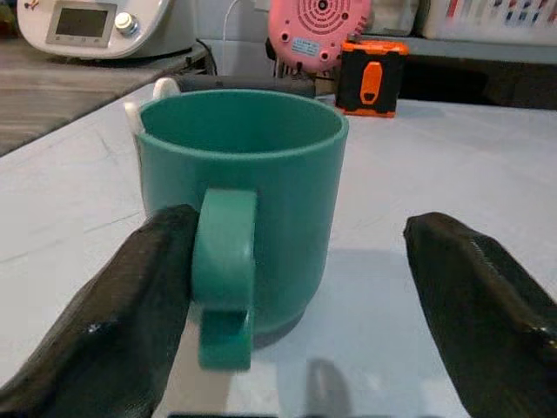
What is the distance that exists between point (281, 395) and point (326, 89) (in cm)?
45.4

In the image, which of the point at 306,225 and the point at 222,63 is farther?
the point at 222,63

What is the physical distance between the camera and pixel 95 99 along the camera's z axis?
45.5 cm

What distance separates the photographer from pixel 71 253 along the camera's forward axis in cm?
20.4

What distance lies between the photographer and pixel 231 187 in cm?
10.2

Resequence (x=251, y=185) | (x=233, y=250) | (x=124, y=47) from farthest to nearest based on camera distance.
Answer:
(x=124, y=47), (x=251, y=185), (x=233, y=250)

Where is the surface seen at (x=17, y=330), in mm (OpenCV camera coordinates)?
(-116, 57, 159)

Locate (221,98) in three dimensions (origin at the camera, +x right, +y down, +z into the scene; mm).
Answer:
(-26, -50, 168)

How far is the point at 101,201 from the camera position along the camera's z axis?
0.255 meters

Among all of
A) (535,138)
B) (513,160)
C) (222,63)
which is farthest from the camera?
(222,63)

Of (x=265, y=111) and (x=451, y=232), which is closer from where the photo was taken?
(x=451, y=232)

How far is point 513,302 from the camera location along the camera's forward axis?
0.199ft

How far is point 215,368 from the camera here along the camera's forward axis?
0.084 meters

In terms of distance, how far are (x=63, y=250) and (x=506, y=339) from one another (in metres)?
0.220

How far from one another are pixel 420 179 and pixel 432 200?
1.40 inches

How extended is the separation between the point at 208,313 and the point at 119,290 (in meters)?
0.030

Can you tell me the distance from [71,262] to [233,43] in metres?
0.813

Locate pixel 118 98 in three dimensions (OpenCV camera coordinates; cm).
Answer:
(-21.9, -14.6, 49.2)

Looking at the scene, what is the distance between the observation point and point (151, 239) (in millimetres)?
73

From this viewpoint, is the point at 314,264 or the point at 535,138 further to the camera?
the point at 535,138

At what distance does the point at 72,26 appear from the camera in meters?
0.619

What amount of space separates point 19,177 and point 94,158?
0.057m

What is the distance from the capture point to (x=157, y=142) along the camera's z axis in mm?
109
